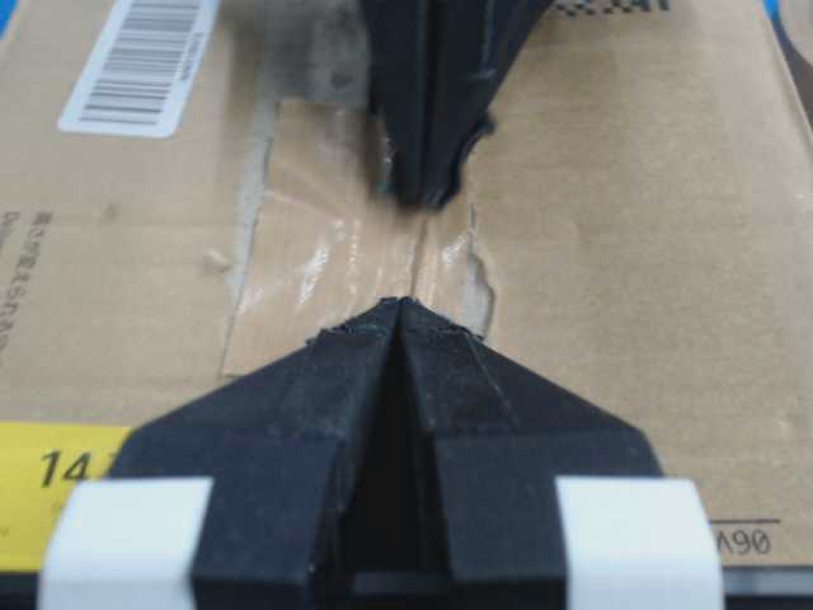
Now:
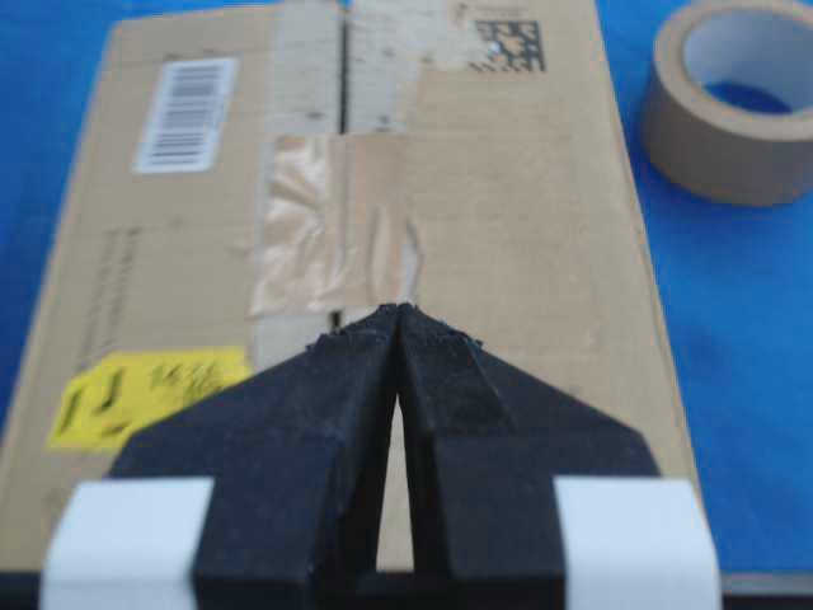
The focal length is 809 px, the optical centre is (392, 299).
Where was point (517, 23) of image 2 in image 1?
out of view
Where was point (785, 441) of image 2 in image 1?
out of view
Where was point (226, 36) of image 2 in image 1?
out of view
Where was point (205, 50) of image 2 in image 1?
out of view
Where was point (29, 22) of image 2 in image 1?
out of view
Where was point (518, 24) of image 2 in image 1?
out of view
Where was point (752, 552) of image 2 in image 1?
out of view
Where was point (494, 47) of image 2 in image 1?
out of view
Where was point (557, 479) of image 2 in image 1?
on the gripper
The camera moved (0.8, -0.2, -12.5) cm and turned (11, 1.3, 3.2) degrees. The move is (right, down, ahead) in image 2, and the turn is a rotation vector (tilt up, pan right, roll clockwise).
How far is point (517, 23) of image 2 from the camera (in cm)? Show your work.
Same point in image 1: out of view, so can't triangulate
Depth by eye ≈ 30.7 cm
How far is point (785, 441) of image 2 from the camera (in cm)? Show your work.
Same point in image 1: out of view, so can't triangulate
Depth by eye ≈ 32.3 cm
